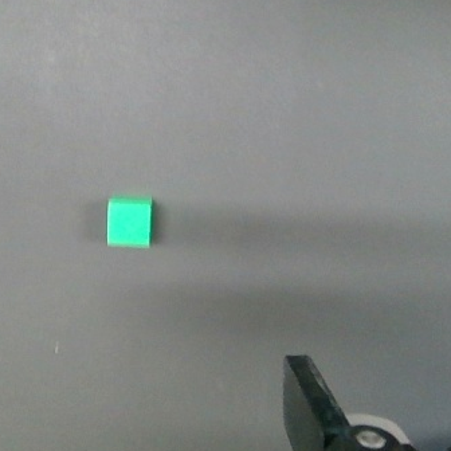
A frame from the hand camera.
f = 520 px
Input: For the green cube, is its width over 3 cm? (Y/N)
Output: Y
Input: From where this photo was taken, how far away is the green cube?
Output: That's 44.4 cm.
